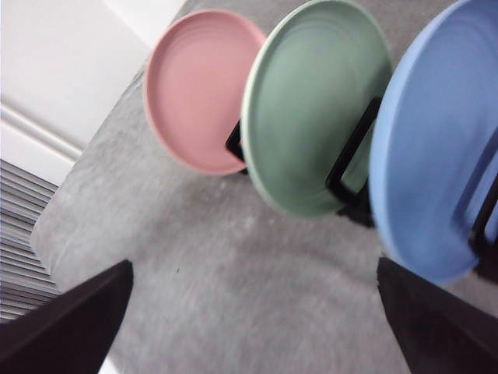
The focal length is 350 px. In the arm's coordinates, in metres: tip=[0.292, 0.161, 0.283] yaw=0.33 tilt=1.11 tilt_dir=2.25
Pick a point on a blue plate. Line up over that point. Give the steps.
Blue plate: at (434, 155)
Spot straight below the gripper: (424, 370)
Offset right in the image ≈ 0.064 m
Offset up in the image ≈ 0.131 m
Image right, in the arm's axes = (cos(yaw), sin(yaw)) = (cos(0.33), sin(0.33)) = (0.946, 0.324)
Image up, in the arm's axes = (-sin(yaw), cos(yaw)) = (-0.324, 0.946)
Move = offset right × image right + offset up × image up = 0.064 × (0.946, 0.324) + 0.131 × (-0.324, 0.946) = (0.018, 0.145) m
Goal = tip + move = (0.292, 0.161) + (0.018, 0.145) = (0.310, 0.306) m
Length of the move = √(0.018² + 0.145²) = 0.146 m
Lined up to begin with (within 0.02 m)? 0.146 ≥ 0.02, so no
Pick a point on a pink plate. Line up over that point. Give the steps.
Pink plate: at (201, 60)
Spot straight below the gripper: (424, 370)
Offset right in the image ≈ -0.145 m
Offset up in the image ≈ 0.346 m
Image right, in the arm's axes = (cos(yaw), sin(yaw)) = (cos(0.33), sin(0.33)) = (0.946, 0.324)
Image up, in the arm's axes = (-sin(yaw), cos(yaw)) = (-0.324, 0.946)
Move = offset right × image right + offset up × image up = -0.145 × (0.946, 0.324) + 0.346 × (-0.324, 0.946) = (-0.249, 0.280) m
Goal = tip + move = (0.292, 0.161) + (-0.249, 0.280) = (0.043, 0.441) m
Length of the move = √((-0.249)² + 0.280²) = 0.375 m
Lined up to begin with (within 0.02 m)? 0.375 ≥ 0.02, so no
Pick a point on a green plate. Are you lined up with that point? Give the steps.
Green plate: at (320, 66)
Spot straight below the gripper: (424, 370)
Offset right in the image ≈ 0.003 m
Offset up in the image ≈ 0.235 m
Image right, in the arm's axes = (cos(yaw), sin(yaw)) = (cos(0.33), sin(0.33)) = (0.946, 0.324)
Image up, in the arm's axes = (-sin(yaw), cos(yaw)) = (-0.324, 0.946)
Move = offset right × image right + offset up × image up = 0.003 × (0.946, 0.324) + 0.235 × (-0.324, 0.946) = (-0.073, 0.223) m
Goal = tip + move = (0.292, 0.161) + (-0.073, 0.223) = (0.219, 0.384) m
Length of the move = √((-0.073)² + 0.223²) = 0.235 m
Lined up (within 0.02 m)? 0.235 ≥ 0.02, so no
